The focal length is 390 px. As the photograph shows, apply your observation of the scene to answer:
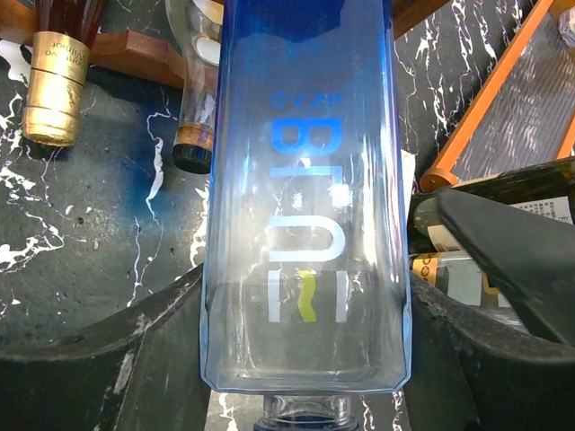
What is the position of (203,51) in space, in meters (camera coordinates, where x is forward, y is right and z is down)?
(0.265, -0.056, -0.110)

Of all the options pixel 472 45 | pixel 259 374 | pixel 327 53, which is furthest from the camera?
pixel 472 45

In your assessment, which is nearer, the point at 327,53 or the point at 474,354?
the point at 474,354

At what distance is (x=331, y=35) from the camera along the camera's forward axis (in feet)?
0.439

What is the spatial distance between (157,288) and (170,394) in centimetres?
21.3

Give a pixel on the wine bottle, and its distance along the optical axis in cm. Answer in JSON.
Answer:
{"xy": [305, 180], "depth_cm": 11.8}

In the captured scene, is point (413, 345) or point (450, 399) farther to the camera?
point (413, 345)

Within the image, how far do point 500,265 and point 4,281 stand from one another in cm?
27.8

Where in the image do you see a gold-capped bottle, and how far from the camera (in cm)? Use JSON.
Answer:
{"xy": [56, 85], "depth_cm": 23.6}

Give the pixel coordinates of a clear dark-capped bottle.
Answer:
(193, 135)

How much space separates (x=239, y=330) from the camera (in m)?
0.108

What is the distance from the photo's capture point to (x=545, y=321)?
12.1 cm

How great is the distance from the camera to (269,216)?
11.6cm

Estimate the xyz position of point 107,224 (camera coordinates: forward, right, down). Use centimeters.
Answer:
(28.1, -12.6, 0.7)

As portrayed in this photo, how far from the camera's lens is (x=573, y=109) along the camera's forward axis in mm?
602

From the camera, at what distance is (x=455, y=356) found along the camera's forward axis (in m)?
0.077

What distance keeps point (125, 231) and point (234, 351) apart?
208 millimetres

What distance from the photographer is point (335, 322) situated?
107 mm

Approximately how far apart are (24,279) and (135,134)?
0.122 meters

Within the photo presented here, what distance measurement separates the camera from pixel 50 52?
235 mm
